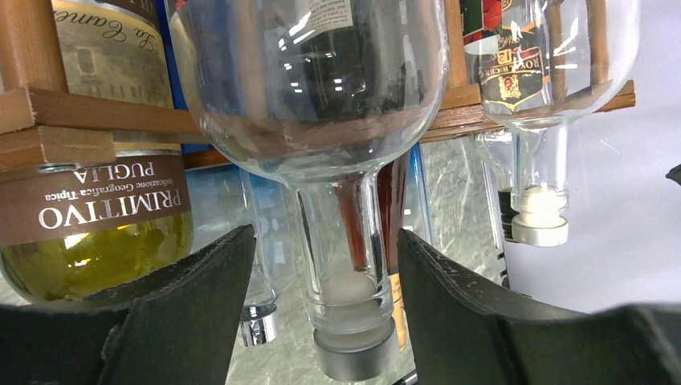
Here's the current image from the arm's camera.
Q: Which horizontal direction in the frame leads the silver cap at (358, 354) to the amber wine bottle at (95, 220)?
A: left
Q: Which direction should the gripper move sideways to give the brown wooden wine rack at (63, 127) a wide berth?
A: right
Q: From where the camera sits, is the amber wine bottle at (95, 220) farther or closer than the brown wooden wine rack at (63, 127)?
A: farther
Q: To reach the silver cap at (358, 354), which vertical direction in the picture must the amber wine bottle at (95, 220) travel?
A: down
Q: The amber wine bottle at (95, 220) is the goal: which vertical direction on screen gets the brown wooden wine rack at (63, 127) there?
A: down
